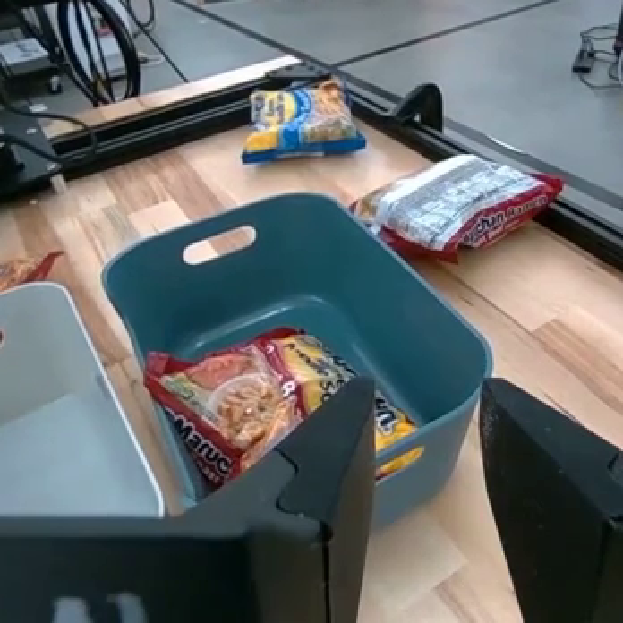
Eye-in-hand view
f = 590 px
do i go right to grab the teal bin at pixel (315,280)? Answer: Nope
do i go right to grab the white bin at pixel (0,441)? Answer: Nope
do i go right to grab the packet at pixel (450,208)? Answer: Yep
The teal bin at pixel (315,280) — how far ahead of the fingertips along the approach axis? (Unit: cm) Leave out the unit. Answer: 29.8
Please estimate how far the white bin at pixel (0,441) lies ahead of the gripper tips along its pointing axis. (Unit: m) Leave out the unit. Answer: 0.197
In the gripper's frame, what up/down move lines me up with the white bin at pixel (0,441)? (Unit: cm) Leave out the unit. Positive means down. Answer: 13.9
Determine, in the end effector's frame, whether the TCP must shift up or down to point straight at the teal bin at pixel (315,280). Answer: down
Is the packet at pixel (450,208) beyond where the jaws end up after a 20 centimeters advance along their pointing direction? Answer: Yep
